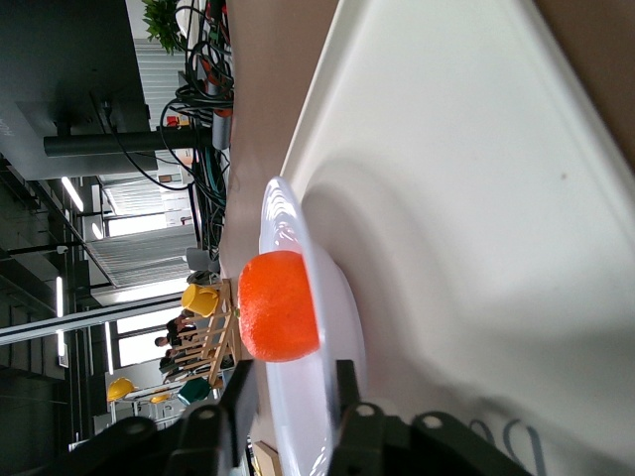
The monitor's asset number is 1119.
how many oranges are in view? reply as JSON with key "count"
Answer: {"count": 1}
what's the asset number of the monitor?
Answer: The monitor's asset number is 1119.
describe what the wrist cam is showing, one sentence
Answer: A sideways view of a black gripper at a shallow white dish holding an orange, with a monitor, tangled cables and a workshop-like space behind.
closest to cam between the spot at pixel [286, 202] and the spot at pixel [600, 180]?
Answer: the spot at pixel [600, 180]
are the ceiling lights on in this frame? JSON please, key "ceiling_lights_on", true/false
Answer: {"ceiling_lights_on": true}
